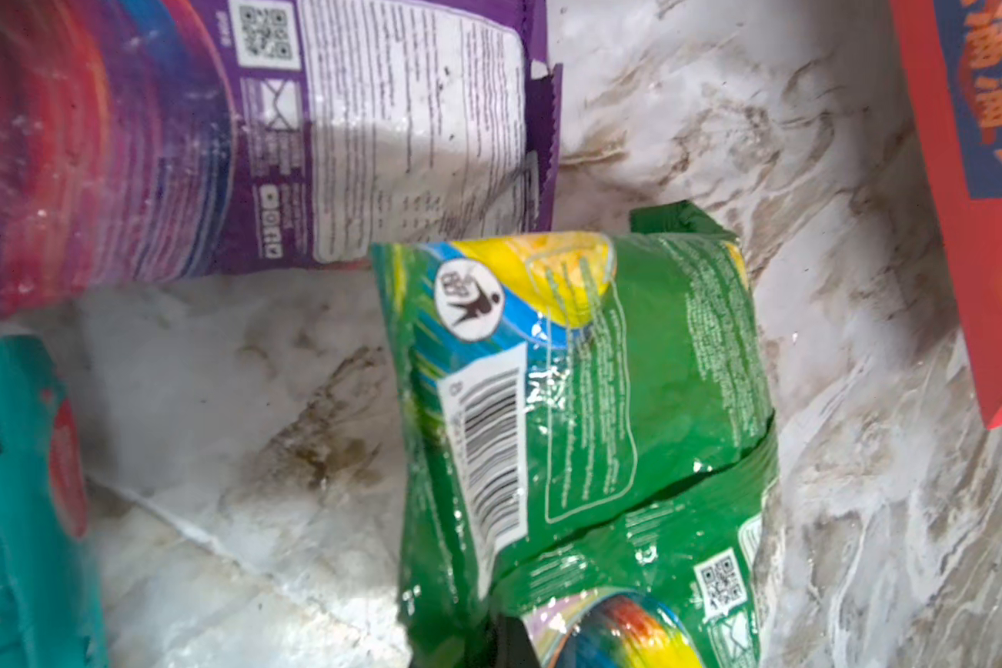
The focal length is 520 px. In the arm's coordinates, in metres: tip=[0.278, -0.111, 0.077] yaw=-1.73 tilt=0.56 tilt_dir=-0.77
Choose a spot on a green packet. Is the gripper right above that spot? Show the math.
Green packet: at (579, 357)
Where the gripper would land: (408, 529)
Gap right in the picture ~ 0.014 m
Gap up in the picture ~ 0.049 m
Picture right, in the arm's axes = (cos(yaw), sin(yaw)) = (cos(-1.73), sin(-1.73)) = (-0.159, -0.987)
Picture up, in the arm's axes = (-sin(yaw), cos(yaw)) = (0.987, -0.159)
Move = gap right * picture right + gap up * picture up = 0.014 * (-0.159, -0.987) + 0.049 * (0.987, -0.159) = (0.046, -0.022) m
New position = tip + move = (0.278, -0.111) + (0.046, -0.022) = (0.324, -0.133) m
Distance to move = sqrt(0.046**2 + (-0.022)**2) = 0.051 m
Lined up (within 0.02 m)? 0.051 >= 0.02, so no
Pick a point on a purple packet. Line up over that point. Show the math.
Purple packet: at (199, 71)
Where the gripper would land: (408, 529)
Gap right in the picture ~ -0.048 m
Gap up in the picture ~ 0.099 m
Picture right, in the arm's axes = (cos(yaw), sin(yaw)) = (cos(-1.73), sin(-1.73)) = (-0.159, -0.987)
Picture up, in the arm's axes = (-sin(yaw), cos(yaw)) = (0.987, -0.159)
Move = gap right * picture right + gap up * picture up = -0.048 * (-0.159, -0.987) + 0.099 * (0.987, -0.159) = (0.105, 0.032) m
New position = tip + move = (0.278, -0.111) + (0.105, 0.032) = (0.383, -0.079) m
Distance to move = sqrt(0.105**2 + 0.032**2) = 0.110 m
Lined up before moving (within 0.02 m)? 0.110 >= 0.02, so no
